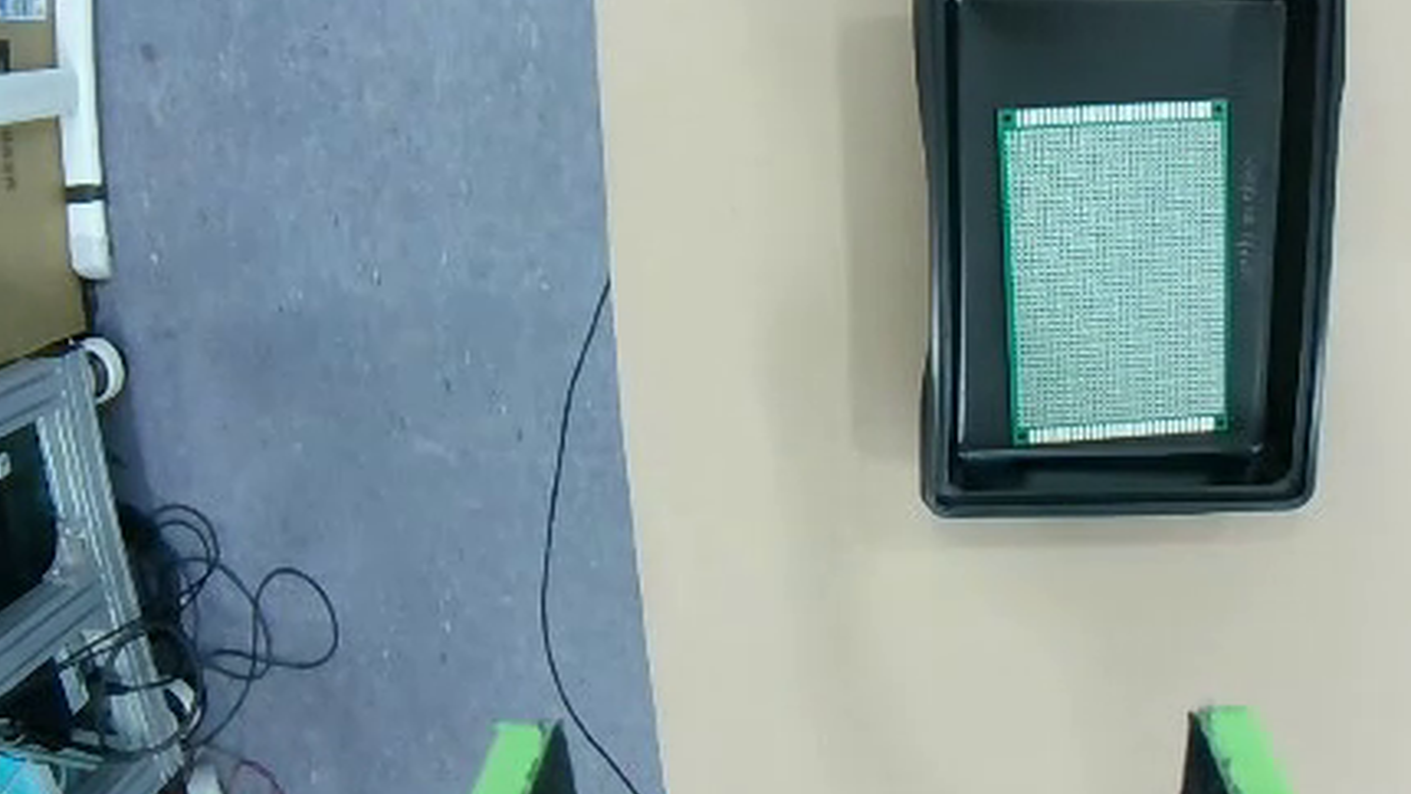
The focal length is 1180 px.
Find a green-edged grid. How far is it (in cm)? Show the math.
Pixel: (1117, 185)
Edge pixels: (1112, 106), (1127, 437)
Span in pixels = √((1127 − 1112)² + (437 − 106)²) = 331 px
Real span ≈ 11.9 cm
Distance from the camera = focal length × real span / span in pixels = 1180 × 11.9 / 331 = 42.4 cm
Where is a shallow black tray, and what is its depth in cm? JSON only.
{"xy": [1022, 21], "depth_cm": 38.1}
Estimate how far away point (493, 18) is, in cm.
119.6
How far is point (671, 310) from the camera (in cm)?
41.4
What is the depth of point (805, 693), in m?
0.456
